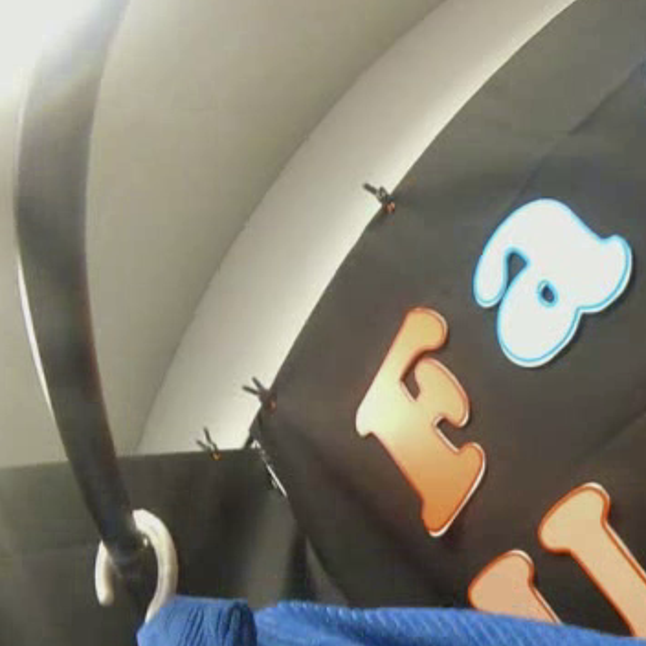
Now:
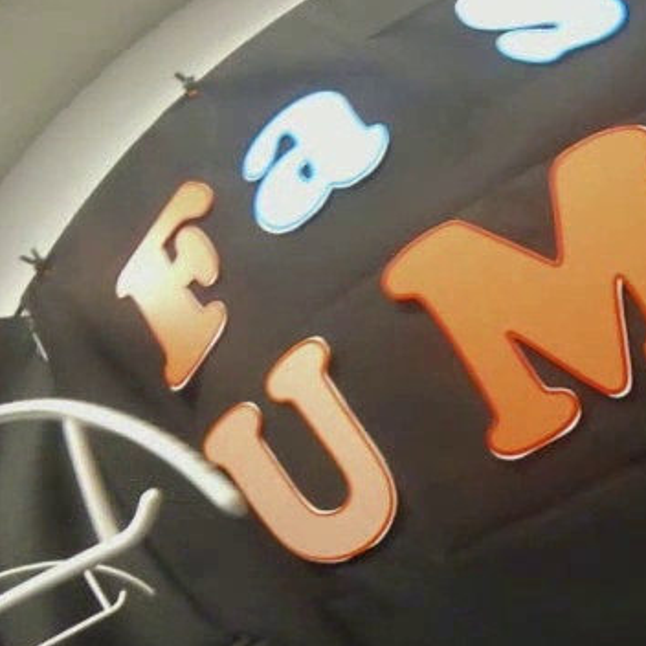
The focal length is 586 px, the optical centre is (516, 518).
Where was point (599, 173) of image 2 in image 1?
out of view
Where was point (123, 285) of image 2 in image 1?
[363, 422]
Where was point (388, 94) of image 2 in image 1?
[614, 199]
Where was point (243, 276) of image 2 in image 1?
[497, 413]
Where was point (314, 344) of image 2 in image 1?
[591, 491]
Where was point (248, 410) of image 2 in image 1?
[518, 558]
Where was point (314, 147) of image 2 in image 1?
[549, 266]
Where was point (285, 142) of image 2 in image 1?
[514, 261]
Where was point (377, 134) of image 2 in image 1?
[616, 248]
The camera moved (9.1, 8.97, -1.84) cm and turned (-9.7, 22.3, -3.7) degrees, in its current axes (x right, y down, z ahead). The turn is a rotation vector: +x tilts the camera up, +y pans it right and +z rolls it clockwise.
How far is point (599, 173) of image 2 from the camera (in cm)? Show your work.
Match in image 1: out of view, so can't triangulate
Depth by eye ≈ 53.8 cm
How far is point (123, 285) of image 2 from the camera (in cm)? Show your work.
Match in image 1: (363, 422)
Lens distortion: too large to triangulate
Depth by eye ≈ 76.9 cm
